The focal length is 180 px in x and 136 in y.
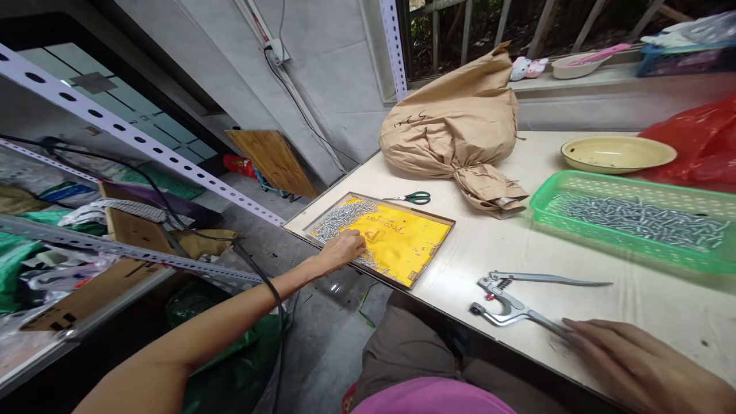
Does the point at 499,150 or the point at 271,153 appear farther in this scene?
the point at 271,153

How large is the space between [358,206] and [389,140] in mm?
269

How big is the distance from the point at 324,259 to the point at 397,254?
0.162 meters

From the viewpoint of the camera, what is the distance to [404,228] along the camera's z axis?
0.441m

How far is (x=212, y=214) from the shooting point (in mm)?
1824

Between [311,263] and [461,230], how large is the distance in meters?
0.329

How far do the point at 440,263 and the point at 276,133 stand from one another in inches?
42.95

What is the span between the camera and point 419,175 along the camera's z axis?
56.5cm

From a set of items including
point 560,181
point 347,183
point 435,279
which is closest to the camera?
point 435,279

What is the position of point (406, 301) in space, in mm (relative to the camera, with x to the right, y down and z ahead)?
(80, 287, 416)

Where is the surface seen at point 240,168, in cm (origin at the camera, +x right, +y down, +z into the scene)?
(-174.1, -67.7, 238.8)

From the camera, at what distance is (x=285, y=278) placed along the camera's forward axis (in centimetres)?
27.7

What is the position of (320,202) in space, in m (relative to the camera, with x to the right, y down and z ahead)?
(-0.173, -0.020, 0.606)

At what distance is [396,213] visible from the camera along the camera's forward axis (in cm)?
48.0

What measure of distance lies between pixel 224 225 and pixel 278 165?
4.402 ft

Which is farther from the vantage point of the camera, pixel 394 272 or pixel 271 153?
pixel 271 153

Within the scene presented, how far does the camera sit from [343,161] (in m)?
1.484

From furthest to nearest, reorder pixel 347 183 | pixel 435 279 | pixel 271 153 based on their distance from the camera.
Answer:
pixel 271 153 > pixel 347 183 > pixel 435 279

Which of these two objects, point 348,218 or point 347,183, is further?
point 347,183

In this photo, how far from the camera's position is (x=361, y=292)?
3.385 ft

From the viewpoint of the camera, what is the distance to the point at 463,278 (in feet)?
1.102

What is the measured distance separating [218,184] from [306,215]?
24.3cm

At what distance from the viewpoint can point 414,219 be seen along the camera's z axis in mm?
455
